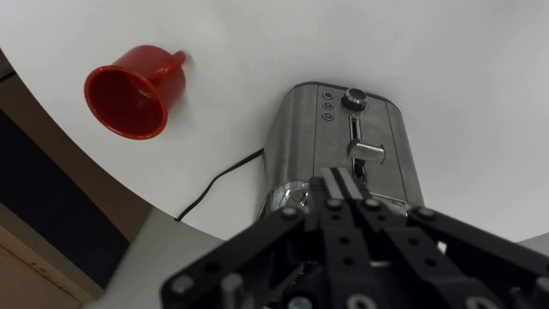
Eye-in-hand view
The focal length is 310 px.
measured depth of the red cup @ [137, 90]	40.6 cm
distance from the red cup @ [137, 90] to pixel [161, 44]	6.8 cm
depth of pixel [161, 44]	38.3 cm
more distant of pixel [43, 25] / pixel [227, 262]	Pixel [43, 25]
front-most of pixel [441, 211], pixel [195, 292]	Pixel [195, 292]
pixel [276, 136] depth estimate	36.1 cm
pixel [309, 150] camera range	29.0 cm
